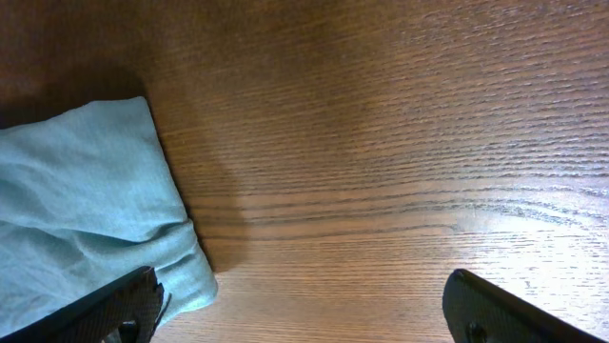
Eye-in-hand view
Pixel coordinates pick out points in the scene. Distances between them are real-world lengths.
distance from the spot at pixel column 25, row 51 to the spot at pixel column 144, row 184: 102 millimeters
distance from the spot at pixel column 597, row 168 to the spot at pixel column 14, row 100: 303 millimeters
distance from the spot at pixel column 349, row 280 to the spot at pixel column 284, row 56: 124 millimeters
depth to the spot at pixel column 14, row 100: 185 millimeters
distance from camera to the spot at pixel column 401, row 171: 145 millimeters
z offset the spot at pixel column 349, row 280 from the spot at pixel column 597, row 168: 49 millimeters
measured depth of the spot at pixel column 284, row 56: 139 millimeters
